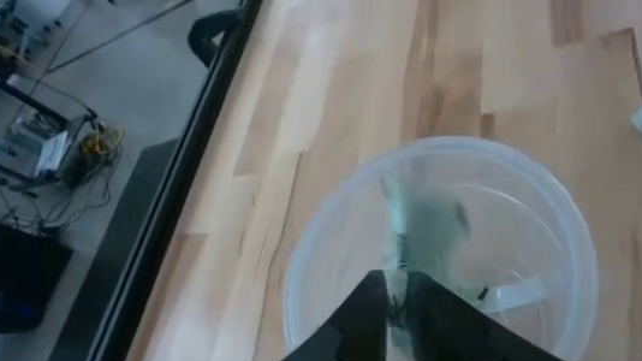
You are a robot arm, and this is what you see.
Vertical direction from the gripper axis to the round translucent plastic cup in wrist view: up
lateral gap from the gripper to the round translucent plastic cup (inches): right: 1.6
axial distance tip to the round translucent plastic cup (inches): 1.4
